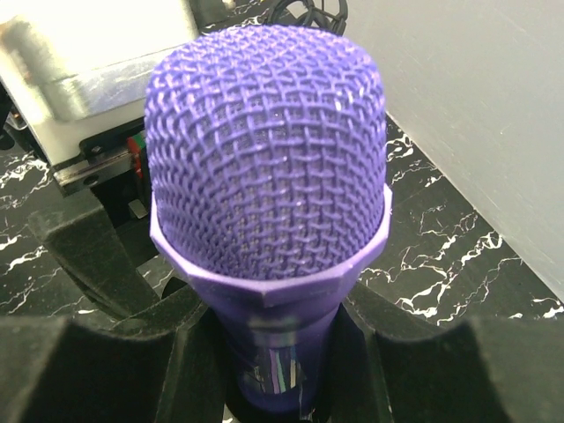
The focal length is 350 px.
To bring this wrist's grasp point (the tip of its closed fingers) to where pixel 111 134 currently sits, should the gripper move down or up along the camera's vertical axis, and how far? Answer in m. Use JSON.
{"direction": "up", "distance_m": 0.049}

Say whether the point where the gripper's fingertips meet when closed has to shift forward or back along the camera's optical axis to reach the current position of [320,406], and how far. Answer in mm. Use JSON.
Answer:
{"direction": "back", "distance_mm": 29}

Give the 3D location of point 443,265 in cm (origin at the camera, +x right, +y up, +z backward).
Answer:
(24.6, -7.7, -52.4)

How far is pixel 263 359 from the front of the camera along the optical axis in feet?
0.303

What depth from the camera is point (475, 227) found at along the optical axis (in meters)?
0.556

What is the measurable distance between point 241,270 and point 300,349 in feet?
0.128

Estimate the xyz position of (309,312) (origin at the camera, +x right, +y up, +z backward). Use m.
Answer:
(0.006, -0.021, -0.074)

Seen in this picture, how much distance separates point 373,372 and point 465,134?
554 millimetres

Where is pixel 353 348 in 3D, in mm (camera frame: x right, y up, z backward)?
(16, -31, -79)

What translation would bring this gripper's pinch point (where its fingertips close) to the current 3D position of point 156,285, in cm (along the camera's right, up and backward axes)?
(-17.0, -7.7, -32.1)

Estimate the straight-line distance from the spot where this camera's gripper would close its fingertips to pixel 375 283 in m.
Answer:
0.387

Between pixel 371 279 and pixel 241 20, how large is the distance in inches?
22.49

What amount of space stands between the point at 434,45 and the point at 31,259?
25.44 inches

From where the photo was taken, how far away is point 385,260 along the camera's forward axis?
0.518 meters

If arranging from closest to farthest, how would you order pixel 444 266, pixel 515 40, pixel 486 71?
1. pixel 515 40
2. pixel 486 71
3. pixel 444 266

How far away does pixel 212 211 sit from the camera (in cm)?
5.9

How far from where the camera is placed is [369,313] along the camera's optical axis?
8.4cm

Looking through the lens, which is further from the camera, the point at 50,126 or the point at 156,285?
the point at 156,285

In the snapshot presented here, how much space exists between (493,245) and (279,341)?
1.876ft

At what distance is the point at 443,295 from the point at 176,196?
1.723ft

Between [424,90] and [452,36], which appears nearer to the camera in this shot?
[452,36]

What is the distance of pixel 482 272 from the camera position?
0.524 m

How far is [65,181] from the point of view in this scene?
12.4cm

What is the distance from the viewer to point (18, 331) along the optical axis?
0.109 feet

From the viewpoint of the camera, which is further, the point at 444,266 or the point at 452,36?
the point at 444,266

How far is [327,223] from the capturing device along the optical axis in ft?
0.200

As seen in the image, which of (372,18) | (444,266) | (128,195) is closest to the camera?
(128,195)
